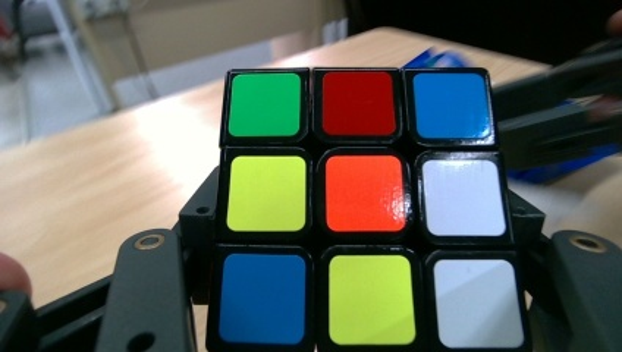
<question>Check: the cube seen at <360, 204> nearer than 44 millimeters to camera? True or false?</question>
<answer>False</answer>
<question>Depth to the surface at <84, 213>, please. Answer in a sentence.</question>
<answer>That's 270 millimeters.</answer>
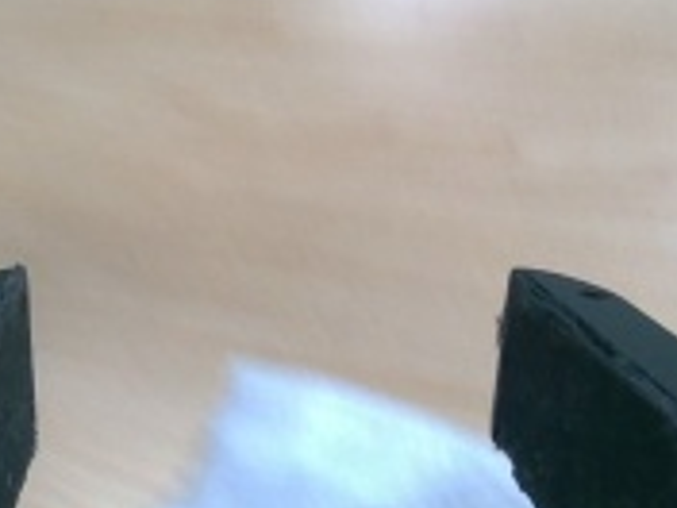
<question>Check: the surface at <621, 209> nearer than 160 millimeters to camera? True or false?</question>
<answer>False</answer>
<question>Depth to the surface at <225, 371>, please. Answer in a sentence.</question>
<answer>That's 220 millimeters.</answer>
